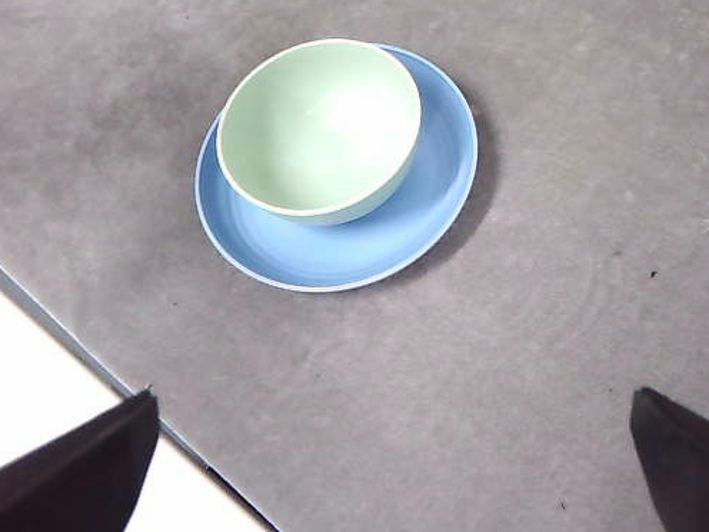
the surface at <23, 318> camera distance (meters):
0.481
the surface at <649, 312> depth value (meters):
0.377
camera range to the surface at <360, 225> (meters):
0.441
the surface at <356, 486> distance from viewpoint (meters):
0.378
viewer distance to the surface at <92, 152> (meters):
0.530
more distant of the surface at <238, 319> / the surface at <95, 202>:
surface at <95, 202>
